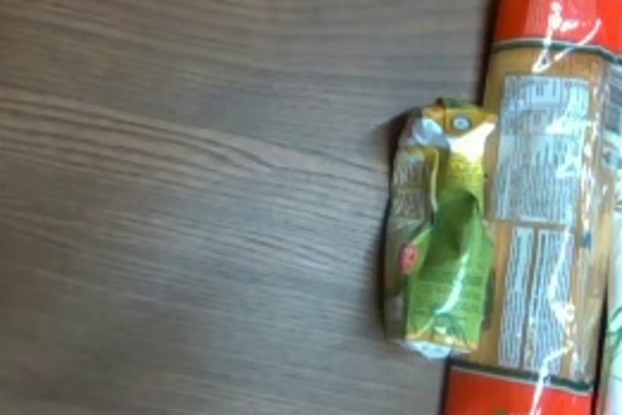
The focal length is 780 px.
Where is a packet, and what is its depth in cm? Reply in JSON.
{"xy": [434, 230], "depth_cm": 39.7}
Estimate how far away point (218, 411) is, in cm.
42.6
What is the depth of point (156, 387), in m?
0.424
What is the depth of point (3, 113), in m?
0.429
